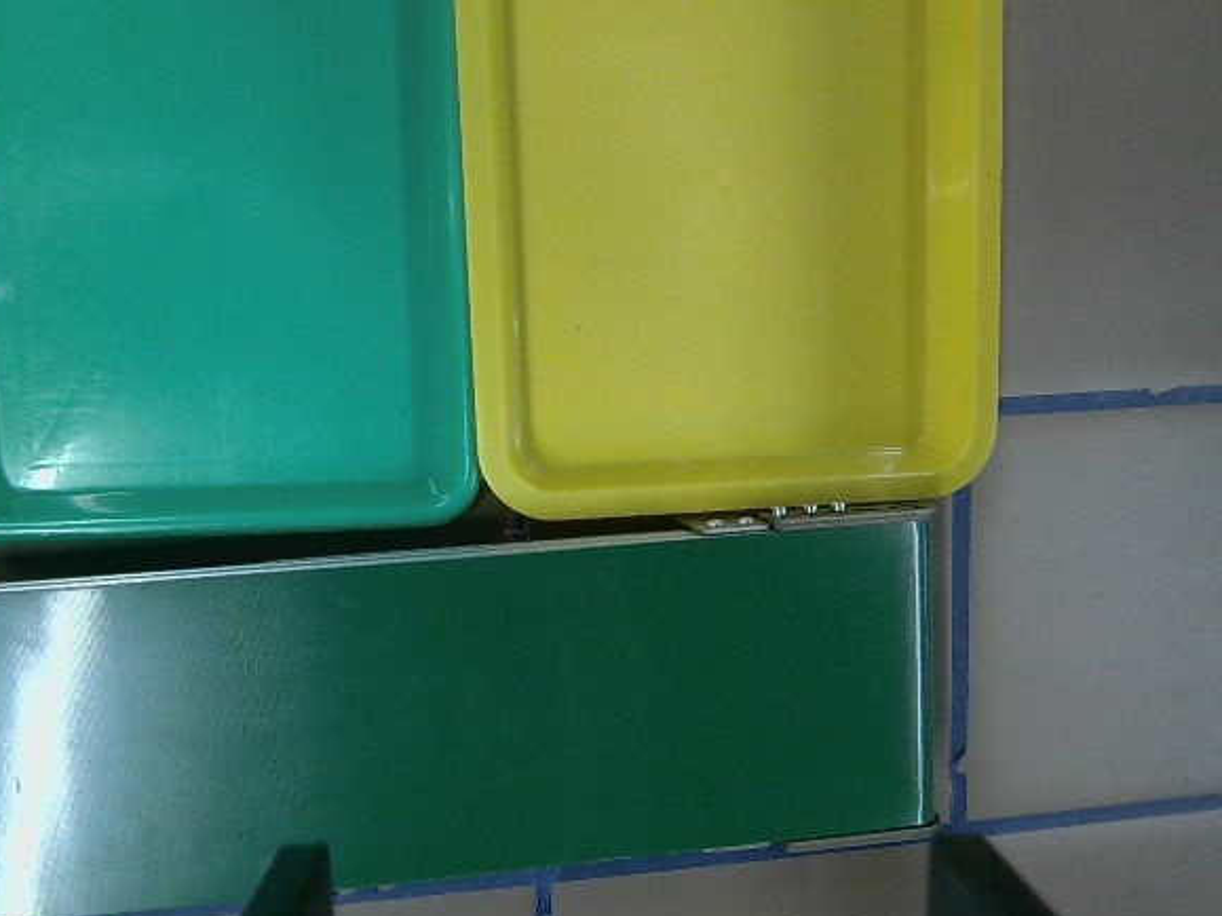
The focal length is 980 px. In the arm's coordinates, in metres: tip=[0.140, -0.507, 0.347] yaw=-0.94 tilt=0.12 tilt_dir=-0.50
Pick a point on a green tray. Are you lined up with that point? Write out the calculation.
Green tray: at (188, 210)
Spot straight below the gripper: (511, 601)
Gap right in the image: about -0.147 m
Gap up in the image: about 0.184 m
Image right, in the arm's axes = (cos(yaw), sin(yaw)) = (cos(-0.94), sin(-0.94)) = (0.590, -0.808)
Image up, in the arm's axes = (-sin(yaw), cos(yaw)) = (0.808, 0.590)
Move = gap right * image right + gap up * image up = -0.147 * (0.590, -0.808) + 0.184 * (0.808, 0.590) = (0.062, 0.227) m
Target = tip + move = (0.140, -0.507) + (0.062, 0.227) = (0.202, -0.280) m
Distance to move = sqrt(0.062^2 + 0.227^2) = 0.235 m
Lined up (within 0.02 m)? 0.235 >= 0.02, so no
